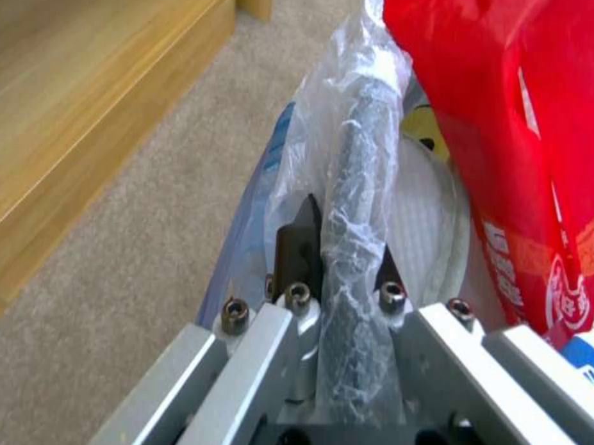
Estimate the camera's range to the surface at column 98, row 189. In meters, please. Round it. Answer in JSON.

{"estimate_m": 0.48}

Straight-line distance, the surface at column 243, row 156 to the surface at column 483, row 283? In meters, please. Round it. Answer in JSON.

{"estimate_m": 0.49}

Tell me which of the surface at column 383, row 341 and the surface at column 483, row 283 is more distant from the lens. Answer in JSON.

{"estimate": "surface at column 483, row 283"}

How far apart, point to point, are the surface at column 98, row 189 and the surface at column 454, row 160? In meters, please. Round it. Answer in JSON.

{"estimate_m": 0.52}

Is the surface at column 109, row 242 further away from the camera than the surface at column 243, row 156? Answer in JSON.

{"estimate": false}

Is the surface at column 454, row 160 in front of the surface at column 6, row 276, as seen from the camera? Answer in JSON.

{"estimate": true}

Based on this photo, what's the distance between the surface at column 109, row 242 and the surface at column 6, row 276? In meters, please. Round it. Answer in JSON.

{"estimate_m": 0.12}

